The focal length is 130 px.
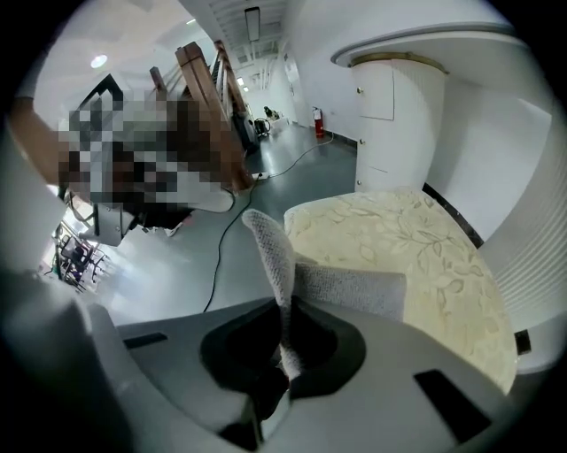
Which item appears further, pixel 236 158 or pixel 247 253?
pixel 236 158

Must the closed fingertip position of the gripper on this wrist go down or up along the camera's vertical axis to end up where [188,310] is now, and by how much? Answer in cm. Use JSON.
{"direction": "down", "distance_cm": 38.8}

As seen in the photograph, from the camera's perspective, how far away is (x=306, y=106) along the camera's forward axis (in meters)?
2.133

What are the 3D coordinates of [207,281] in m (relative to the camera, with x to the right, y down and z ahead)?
(-0.437, 0.290, 0.657)

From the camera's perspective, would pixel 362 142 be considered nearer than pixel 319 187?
Yes

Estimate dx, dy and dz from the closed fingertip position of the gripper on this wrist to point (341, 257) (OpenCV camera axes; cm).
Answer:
(6.1, -2.6, 1.7)

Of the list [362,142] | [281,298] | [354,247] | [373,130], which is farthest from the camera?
[362,142]

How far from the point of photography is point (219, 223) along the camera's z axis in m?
0.964

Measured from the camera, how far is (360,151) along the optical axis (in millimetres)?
564

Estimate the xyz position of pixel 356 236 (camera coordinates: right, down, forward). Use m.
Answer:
(0.075, 0.007, 0.133)

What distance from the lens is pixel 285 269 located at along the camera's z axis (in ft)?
0.307

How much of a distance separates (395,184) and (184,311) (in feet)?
4.111

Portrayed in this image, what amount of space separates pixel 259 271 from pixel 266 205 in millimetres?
499

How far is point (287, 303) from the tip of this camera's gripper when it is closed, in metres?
0.020

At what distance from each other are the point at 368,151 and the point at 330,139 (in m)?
1.598

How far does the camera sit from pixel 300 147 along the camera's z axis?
1.722 meters

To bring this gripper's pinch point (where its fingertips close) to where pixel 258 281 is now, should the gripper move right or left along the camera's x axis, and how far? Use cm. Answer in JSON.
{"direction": "left", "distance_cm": 12.6}

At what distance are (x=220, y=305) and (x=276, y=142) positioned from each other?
261.9 cm

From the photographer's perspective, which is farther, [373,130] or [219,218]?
[219,218]

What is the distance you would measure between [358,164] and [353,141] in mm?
1022

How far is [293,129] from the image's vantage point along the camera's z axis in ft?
9.041

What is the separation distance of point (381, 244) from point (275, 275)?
0.358ft

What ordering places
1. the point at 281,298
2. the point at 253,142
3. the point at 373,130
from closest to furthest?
the point at 281,298 → the point at 373,130 → the point at 253,142

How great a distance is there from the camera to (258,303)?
0.088m

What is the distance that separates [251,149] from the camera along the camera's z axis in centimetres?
201.1

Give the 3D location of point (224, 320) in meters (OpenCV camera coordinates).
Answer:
(-0.034, 0.050, 0.061)

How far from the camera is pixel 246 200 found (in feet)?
3.535
